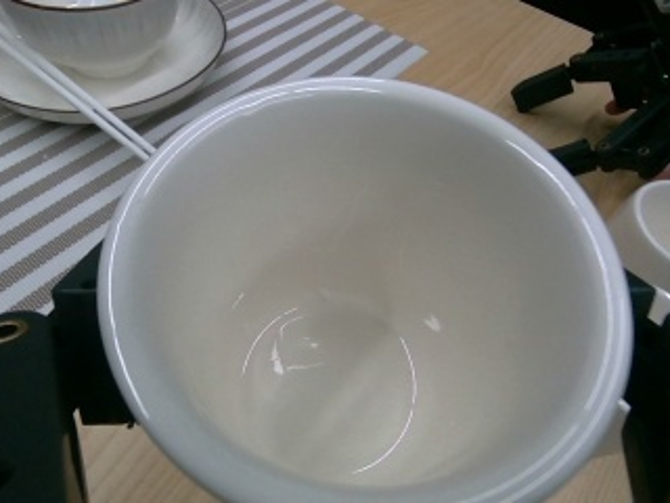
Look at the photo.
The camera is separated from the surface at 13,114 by 29.9 cm.
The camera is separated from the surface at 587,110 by 38.6 cm.
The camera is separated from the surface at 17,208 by 25.7 cm.
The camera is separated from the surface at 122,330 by 6.3 cm.
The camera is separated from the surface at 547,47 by 43.8 cm.
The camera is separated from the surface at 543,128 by 36.4 cm.
